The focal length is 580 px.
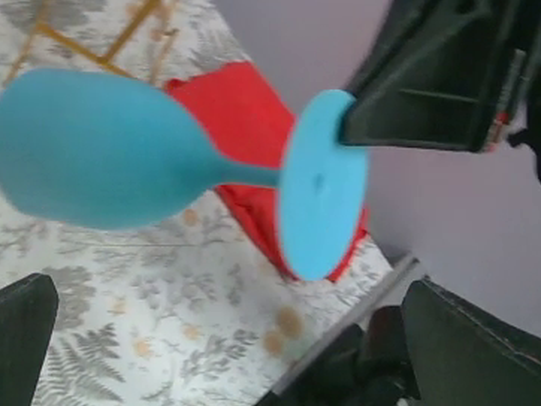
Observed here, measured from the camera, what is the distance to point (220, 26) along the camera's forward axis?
85.9 cm

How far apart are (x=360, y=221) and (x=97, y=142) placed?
1.903 feet

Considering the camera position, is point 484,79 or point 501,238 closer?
point 484,79

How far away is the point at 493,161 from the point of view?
0.789 metres

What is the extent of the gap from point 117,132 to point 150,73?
46.9 centimetres

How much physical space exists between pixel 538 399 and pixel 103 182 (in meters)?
0.218

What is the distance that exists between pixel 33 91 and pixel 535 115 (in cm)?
28.2

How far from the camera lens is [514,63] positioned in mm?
265

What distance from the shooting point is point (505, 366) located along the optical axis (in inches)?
3.78

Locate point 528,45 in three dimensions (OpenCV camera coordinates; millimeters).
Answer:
(117, -71, 271)

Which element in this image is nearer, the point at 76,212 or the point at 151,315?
the point at 76,212

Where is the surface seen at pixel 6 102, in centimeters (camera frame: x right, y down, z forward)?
(-12.9, -4.9, 27.7)

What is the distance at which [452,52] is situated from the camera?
0.265 meters

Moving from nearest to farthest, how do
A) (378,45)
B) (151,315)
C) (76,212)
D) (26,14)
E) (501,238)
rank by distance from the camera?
1. (378,45)
2. (76,212)
3. (151,315)
4. (26,14)
5. (501,238)

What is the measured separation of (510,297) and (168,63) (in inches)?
22.60

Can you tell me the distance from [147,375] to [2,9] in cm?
41.4

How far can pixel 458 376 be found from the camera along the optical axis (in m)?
0.116

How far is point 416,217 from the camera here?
874 mm

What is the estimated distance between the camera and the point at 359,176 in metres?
0.255

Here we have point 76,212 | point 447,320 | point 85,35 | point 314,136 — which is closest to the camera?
point 447,320

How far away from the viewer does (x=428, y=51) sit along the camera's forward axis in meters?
0.245

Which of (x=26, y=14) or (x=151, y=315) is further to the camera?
(x=26, y=14)

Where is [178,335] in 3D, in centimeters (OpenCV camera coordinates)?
(-9.0, 12.8, 55.7)
